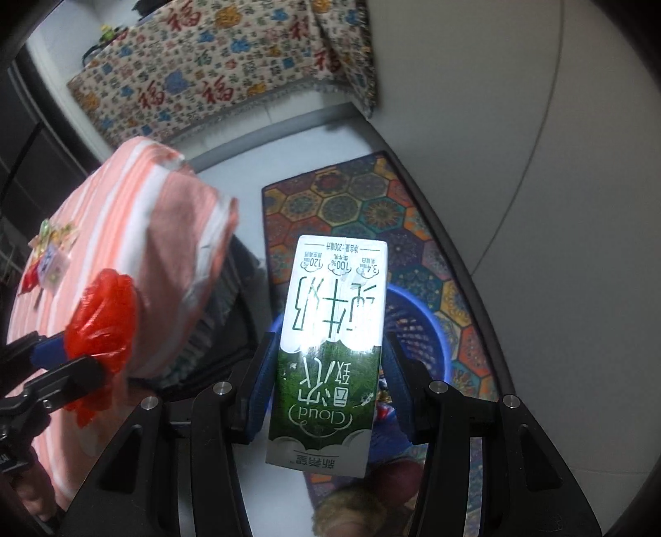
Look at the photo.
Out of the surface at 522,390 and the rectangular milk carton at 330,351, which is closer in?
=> the rectangular milk carton at 330,351
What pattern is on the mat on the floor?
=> Multicoloured hexagons
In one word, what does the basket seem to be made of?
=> Plastic
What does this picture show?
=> A gripper holds a green and white milk carton above a blue basket on a patterned mat, with a striped cloth to the left and a printed cloth in the background.
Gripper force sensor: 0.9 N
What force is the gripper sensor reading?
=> 0.9 N
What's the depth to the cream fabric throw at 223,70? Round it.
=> 0.60 meters
